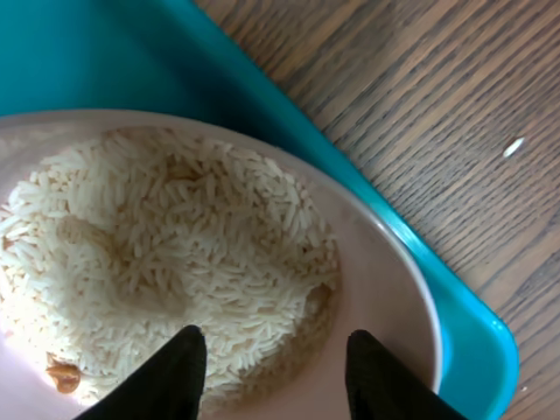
Query: With depth held fixed, what translation aligns the gripper with the teal tray at (8, 48) in centimeters? No need to be exact.
Result: 6 cm to the left / 7 cm up.
Query: Distance, please: fingertips to the pinkish-white bowl at (398, 280). Answer in centimeters. No need to be exact.
Result: Roughly 3 cm.
Query: How far back from the lens is the teal tray at (8, 48) in centimeters? No need to be exact.
Result: Roughly 9 cm.
